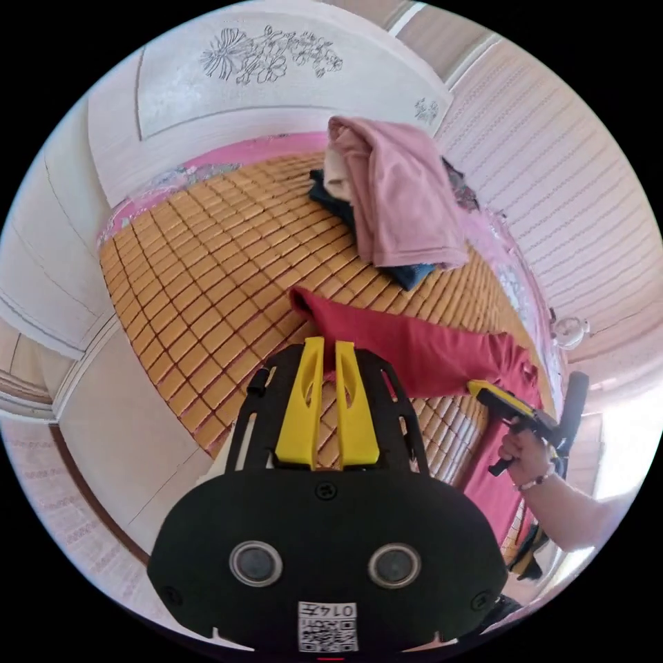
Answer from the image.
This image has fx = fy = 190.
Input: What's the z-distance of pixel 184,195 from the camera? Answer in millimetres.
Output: 211 millimetres
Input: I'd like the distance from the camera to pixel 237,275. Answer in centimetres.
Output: 21.4 centimetres
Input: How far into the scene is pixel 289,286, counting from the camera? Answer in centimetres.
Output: 23.3 centimetres
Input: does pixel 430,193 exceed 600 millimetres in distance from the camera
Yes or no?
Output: no
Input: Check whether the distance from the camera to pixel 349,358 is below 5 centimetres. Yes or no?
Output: no
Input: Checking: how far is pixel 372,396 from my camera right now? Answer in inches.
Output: 3.3 inches
